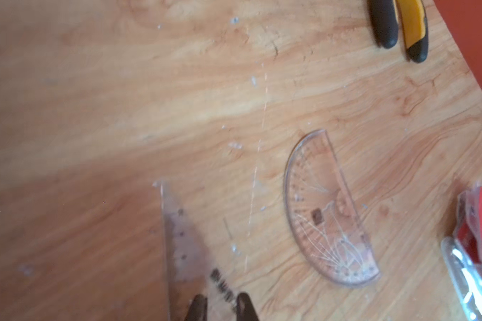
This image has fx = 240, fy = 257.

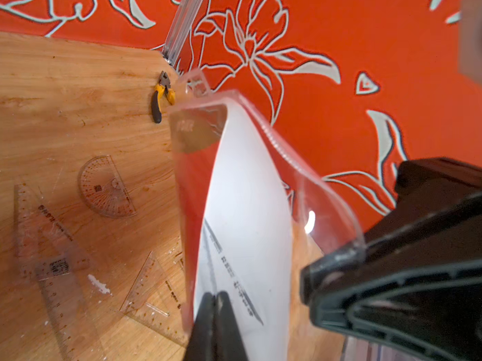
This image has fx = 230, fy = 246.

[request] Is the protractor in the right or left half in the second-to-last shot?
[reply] right
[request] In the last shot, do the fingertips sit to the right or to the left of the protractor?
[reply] right
